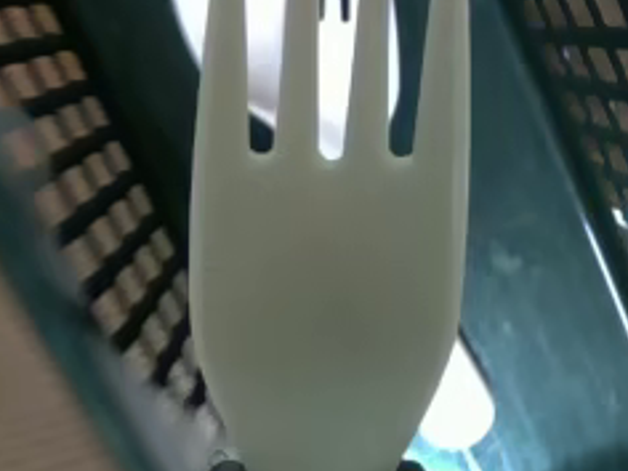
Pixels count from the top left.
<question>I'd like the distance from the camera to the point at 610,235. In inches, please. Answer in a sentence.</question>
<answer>In this image, the depth of the point at 610,235 is roughly 9.3 in.</answer>
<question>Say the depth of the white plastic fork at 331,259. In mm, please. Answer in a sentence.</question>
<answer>The estimated depth of the white plastic fork at 331,259 from the camera is 81 mm.</answer>
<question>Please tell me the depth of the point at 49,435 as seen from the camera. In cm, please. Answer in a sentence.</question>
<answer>The point at 49,435 appears at a camera distance of 25.9 cm.</answer>
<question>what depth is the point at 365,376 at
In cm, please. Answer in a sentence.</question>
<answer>In camera coordinates, the point at 365,376 has a depth of 8.2 cm.</answer>
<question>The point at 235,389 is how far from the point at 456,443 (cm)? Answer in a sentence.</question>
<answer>distance from the point at 456,443 to the point at 235,389 is roughly 18.3 cm</answer>
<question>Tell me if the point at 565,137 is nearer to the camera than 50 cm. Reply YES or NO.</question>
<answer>YES</answer>
